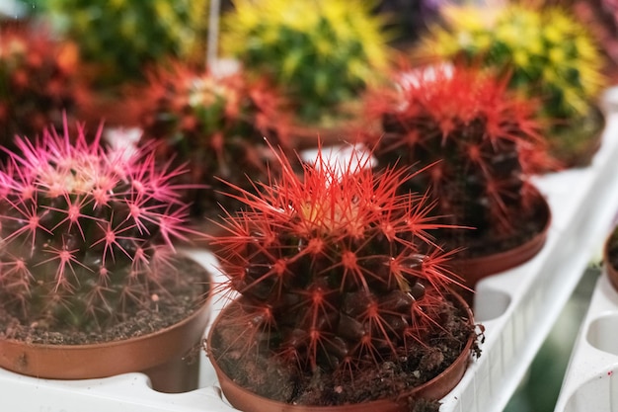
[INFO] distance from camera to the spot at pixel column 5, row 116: 38.8 centimeters
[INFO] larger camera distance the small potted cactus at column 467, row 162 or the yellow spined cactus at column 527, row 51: the yellow spined cactus
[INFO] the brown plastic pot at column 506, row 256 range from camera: 33.8 centimeters
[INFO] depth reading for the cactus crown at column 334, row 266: 27.4 centimeters
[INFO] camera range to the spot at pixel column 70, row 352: 30.1 centimeters
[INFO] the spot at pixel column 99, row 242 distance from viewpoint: 30.4 centimeters
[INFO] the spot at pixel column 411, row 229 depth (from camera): 28.3 centimeters
